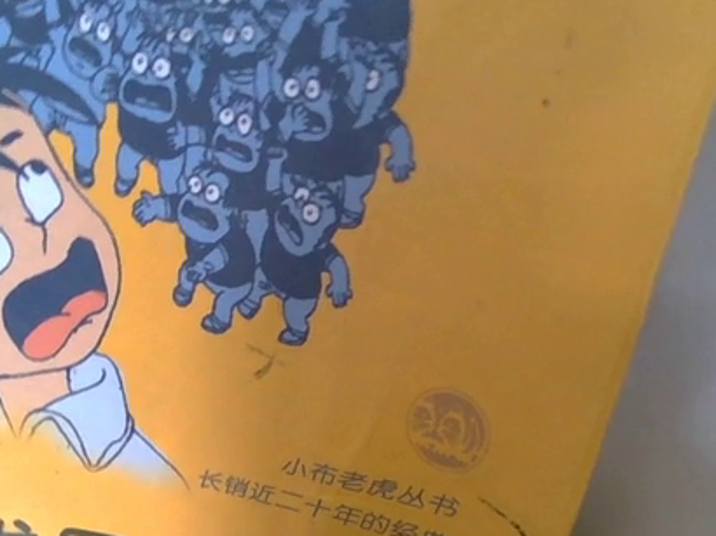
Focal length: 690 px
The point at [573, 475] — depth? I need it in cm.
Roughly 7 centimetres from the viewpoint.
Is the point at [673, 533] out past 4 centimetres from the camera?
yes
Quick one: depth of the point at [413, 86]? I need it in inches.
Roughly 3 inches from the viewpoint.
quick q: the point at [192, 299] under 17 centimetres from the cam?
yes
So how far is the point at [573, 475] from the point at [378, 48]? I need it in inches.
Roughly 2 inches in a straight line.
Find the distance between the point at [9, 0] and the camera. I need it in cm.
I'd estimate 9 centimetres.
